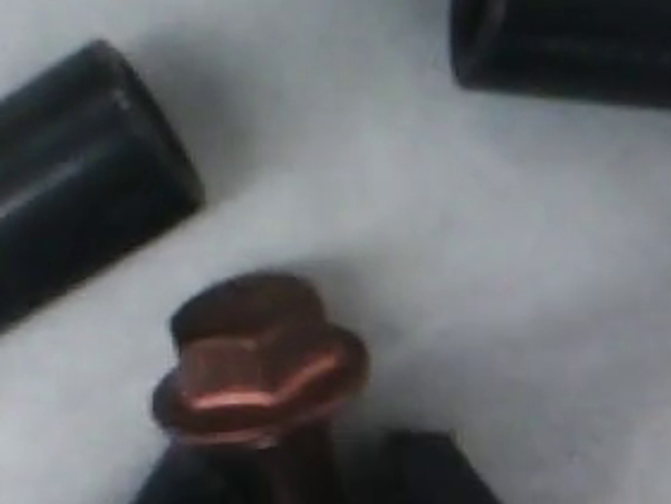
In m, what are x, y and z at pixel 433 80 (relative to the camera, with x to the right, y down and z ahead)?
(0.010, -0.017, 0.116)

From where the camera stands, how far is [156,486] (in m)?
0.102

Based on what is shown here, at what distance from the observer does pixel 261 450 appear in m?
0.106

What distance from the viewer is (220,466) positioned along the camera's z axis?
106 millimetres

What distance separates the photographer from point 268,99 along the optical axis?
114 millimetres

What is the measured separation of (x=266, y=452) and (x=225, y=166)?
0.029m

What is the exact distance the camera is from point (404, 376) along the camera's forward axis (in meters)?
0.124

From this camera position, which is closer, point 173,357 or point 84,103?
point 84,103

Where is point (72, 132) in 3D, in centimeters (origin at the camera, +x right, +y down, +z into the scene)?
(-2.2, -1.0, 9.8)

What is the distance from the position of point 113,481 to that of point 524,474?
44 mm

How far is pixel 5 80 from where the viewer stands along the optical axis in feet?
0.361

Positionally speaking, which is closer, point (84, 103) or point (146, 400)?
point (84, 103)

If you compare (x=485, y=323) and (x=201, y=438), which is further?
(x=485, y=323)

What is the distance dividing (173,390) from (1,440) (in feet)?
0.078

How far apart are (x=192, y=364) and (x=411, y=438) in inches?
0.93

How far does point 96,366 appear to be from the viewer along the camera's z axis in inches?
4.67

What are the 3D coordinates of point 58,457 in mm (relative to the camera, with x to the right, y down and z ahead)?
(-29, 21, 121)

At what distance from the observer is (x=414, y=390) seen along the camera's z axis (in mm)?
124

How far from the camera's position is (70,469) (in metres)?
0.121

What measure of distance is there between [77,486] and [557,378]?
5.2 cm
